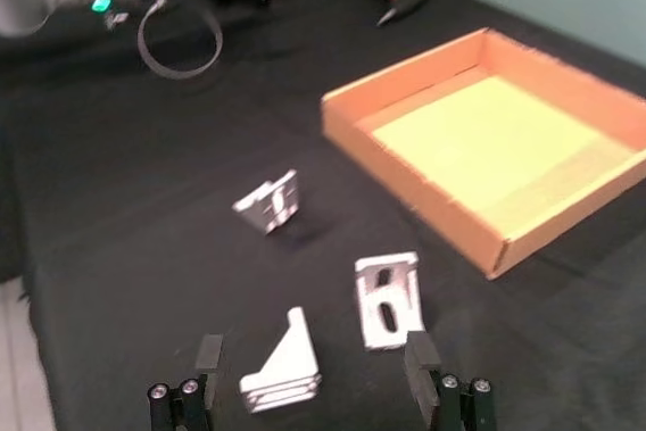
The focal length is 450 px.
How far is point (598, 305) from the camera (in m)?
0.280
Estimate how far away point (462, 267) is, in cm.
30.7
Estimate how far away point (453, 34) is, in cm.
53.1
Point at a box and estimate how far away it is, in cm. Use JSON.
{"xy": [500, 142], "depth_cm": 39.0}
